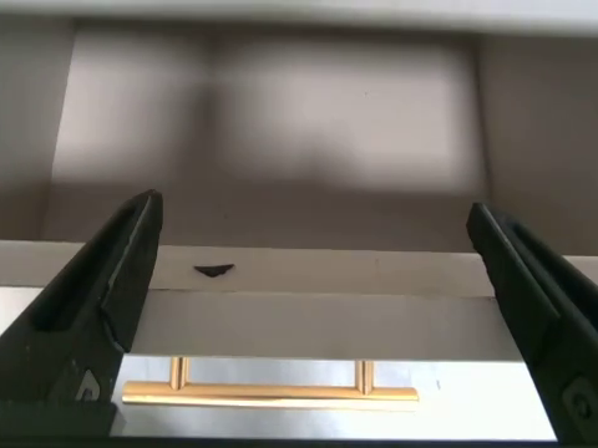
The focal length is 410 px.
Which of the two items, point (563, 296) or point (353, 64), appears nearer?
point (563, 296)

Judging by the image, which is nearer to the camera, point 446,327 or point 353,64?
point 446,327

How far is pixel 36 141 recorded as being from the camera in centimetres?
26.7

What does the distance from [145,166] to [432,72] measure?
0.234m

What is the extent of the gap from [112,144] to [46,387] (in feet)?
0.863

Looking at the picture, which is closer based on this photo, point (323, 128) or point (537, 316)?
point (537, 316)

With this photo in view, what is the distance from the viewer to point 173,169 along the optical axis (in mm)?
294

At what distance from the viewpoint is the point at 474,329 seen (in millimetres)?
120

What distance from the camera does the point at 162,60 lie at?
310 mm

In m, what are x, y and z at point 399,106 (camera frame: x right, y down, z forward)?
(0.078, -0.092, 0.319)

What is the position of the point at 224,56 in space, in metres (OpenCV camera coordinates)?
(-0.058, -0.130, 0.314)

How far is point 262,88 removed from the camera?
0.312 meters

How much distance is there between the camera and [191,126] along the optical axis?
30.2 centimetres

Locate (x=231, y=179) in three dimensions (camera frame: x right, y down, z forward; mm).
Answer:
(-49, -32, 294)

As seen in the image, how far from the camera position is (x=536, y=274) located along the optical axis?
98mm

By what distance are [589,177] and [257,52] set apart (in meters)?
0.239

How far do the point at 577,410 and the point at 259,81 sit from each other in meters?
0.287

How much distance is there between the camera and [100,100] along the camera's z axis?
30.2 centimetres

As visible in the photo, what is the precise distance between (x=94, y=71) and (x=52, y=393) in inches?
11.87

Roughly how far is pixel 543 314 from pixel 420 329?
0.117 ft

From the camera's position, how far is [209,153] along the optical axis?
298mm
